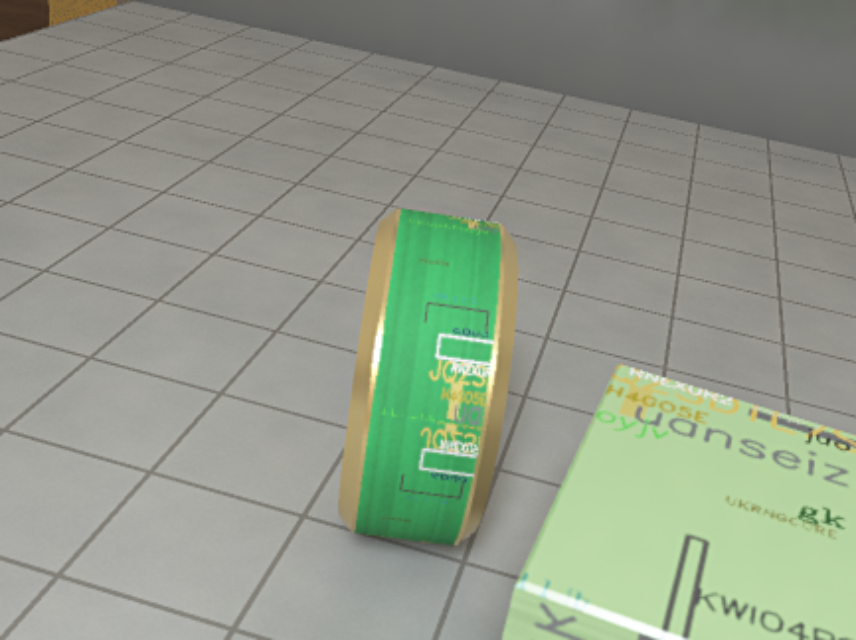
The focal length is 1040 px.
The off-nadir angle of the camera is 62 deg.
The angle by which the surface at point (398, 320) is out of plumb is 46 deg.
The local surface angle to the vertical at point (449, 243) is 80 deg.
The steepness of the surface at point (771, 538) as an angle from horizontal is 0 deg.
